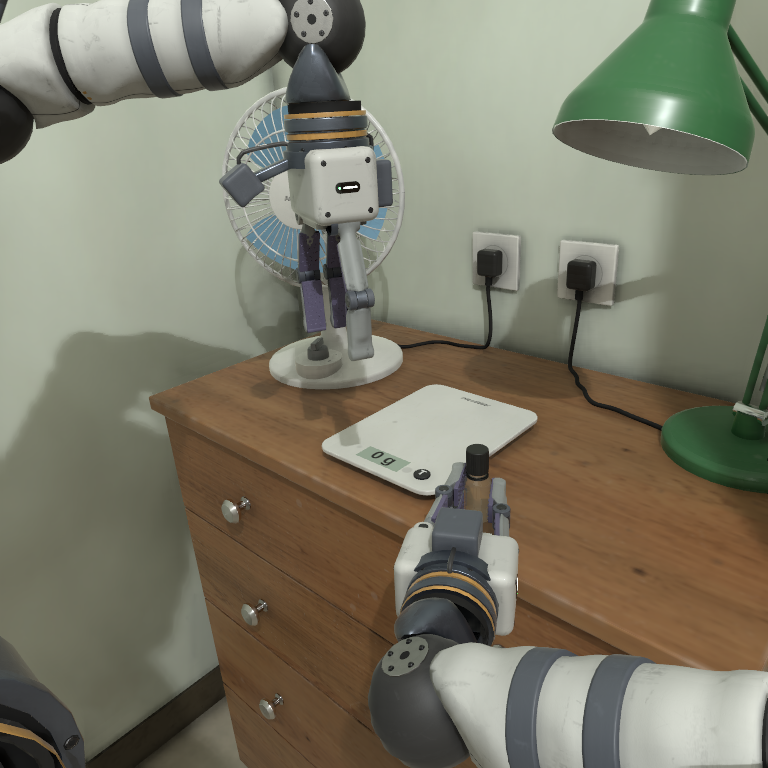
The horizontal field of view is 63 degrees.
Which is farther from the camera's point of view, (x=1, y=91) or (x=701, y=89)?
(x=1, y=91)

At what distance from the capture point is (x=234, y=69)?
453mm

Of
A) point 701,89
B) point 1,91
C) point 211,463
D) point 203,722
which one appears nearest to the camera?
point 701,89

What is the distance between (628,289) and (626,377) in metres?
0.128

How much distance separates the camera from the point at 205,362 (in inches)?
48.01

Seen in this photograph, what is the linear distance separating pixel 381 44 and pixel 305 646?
2.994 ft

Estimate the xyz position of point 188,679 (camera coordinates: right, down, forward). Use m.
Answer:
(-0.427, 0.645, 1.376)

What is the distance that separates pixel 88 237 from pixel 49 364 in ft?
0.694

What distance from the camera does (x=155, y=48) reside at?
43.9cm

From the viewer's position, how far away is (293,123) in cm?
46.3

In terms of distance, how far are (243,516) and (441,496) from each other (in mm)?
429

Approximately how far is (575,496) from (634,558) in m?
0.099

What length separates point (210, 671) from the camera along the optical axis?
1.416 metres

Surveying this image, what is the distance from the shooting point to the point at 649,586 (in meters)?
0.512

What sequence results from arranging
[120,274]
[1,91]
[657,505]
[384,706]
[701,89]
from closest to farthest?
[384,706] < [701,89] < [1,91] < [657,505] < [120,274]

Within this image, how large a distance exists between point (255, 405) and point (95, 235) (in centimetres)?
41.4

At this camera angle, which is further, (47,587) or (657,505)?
(47,587)

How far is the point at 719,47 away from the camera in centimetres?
40.7

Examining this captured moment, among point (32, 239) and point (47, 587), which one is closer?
point (32, 239)

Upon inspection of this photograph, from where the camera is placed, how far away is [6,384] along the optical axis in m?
0.965

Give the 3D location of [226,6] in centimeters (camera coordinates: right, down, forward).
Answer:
(-10.7, -25.7, 43.0)

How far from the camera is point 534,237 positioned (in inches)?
36.44

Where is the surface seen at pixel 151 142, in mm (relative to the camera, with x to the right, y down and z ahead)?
(-384, -399, 1042)
